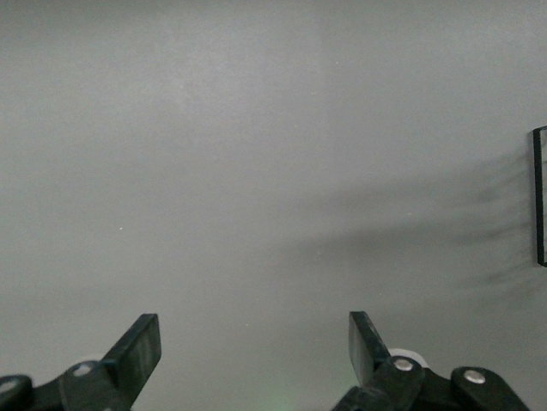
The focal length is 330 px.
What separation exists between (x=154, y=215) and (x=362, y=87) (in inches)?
14.97

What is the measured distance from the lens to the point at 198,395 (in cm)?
63.1

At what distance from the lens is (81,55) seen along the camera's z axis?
1.604 feet

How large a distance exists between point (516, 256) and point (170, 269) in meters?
0.579

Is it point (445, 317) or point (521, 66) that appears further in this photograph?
point (445, 317)

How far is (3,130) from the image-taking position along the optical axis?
51.9 cm

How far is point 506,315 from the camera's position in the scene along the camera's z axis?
56.7 centimetres

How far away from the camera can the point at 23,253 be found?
57.0 centimetres

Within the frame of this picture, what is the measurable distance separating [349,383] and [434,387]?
586 millimetres

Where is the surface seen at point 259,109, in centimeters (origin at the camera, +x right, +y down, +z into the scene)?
(-2.0, -14.3, 49.9)

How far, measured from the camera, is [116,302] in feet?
1.927

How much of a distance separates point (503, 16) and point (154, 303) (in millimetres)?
697

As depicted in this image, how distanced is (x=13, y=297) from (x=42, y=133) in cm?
30.5

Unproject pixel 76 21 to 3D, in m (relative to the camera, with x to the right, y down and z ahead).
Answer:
(-0.281, -0.262, 0.478)

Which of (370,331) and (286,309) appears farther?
(286,309)

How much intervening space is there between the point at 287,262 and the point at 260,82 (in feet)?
0.940

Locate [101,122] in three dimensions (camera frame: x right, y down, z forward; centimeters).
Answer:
(-26.4, -12.7, 51.2)

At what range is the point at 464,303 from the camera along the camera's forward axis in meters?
0.565

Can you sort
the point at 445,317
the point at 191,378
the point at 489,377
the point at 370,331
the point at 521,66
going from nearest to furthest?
the point at 489,377 < the point at 370,331 < the point at 521,66 < the point at 445,317 < the point at 191,378

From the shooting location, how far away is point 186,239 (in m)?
0.554

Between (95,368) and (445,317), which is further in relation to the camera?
(445,317)

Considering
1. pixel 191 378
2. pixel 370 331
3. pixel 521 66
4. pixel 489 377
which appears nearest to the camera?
pixel 489 377

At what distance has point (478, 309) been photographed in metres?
0.566
